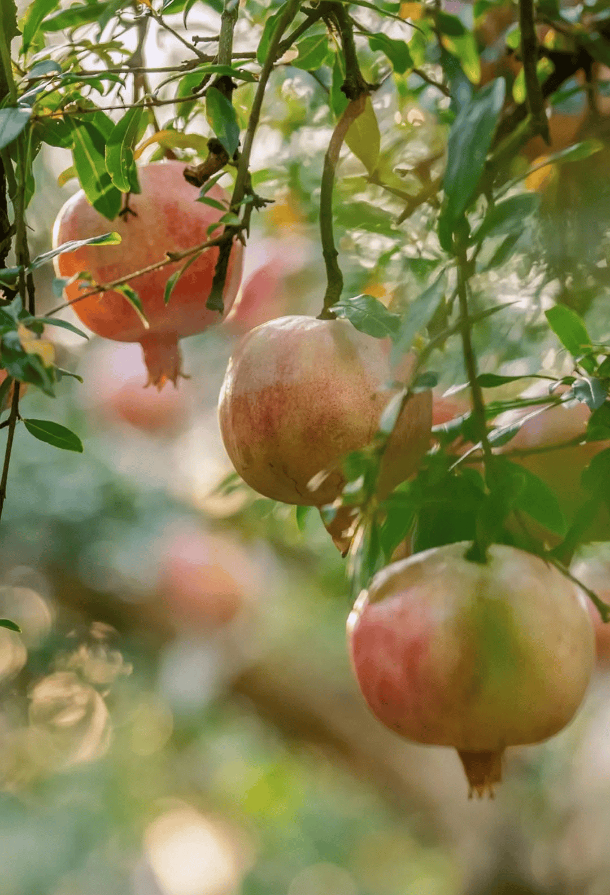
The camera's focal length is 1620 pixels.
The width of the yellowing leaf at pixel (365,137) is 1.6 cm.
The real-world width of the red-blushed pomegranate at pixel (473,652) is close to 9.0 cm.
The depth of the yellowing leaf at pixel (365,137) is 70.7 cm.
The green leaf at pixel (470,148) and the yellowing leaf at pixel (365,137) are 17.9 cm apart.
